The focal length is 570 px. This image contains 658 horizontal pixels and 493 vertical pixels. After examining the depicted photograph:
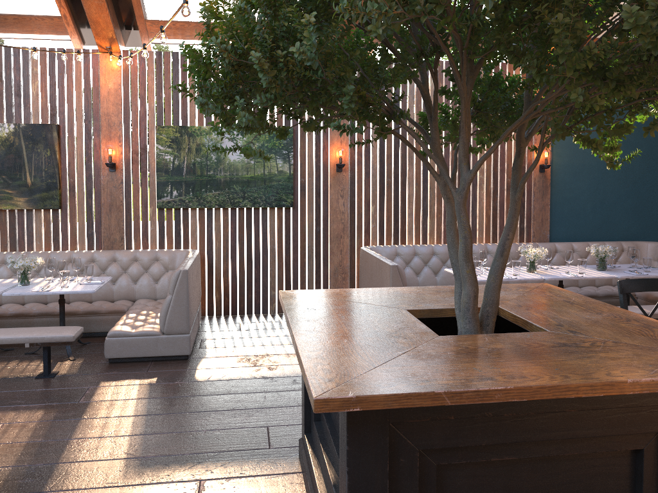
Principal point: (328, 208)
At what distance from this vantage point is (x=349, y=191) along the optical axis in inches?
286

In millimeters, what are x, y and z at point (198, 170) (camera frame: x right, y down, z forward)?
(-1575, -458, 6881)

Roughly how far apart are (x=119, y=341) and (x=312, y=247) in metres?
2.73

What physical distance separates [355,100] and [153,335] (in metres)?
3.73

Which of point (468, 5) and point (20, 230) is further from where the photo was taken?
point (20, 230)

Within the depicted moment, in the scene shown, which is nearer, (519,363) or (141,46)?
(519,363)

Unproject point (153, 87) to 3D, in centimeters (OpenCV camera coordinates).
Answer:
(-211, -145, 682)

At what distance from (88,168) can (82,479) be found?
4.35 meters

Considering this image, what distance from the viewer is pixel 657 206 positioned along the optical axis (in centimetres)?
794

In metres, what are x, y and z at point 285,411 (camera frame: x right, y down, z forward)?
(-0.31, 1.48, 4.13)

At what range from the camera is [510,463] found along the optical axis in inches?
84.4

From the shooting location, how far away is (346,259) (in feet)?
23.8

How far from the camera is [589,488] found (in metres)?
2.20

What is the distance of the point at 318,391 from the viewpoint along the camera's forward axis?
1821 mm

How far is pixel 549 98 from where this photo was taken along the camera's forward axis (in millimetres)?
2240

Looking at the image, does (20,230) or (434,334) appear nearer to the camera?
(434,334)

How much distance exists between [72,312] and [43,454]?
2.78m

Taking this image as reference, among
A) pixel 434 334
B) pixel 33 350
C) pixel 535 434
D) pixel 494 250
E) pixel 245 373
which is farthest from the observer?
pixel 494 250

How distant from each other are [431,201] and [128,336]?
4056 mm

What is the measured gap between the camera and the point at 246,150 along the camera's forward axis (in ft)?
10.6

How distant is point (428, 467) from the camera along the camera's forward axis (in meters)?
2.05

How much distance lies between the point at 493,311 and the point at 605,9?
1.43 m

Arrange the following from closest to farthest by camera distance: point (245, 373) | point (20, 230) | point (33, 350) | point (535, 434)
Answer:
point (535, 434) → point (245, 373) → point (33, 350) → point (20, 230)
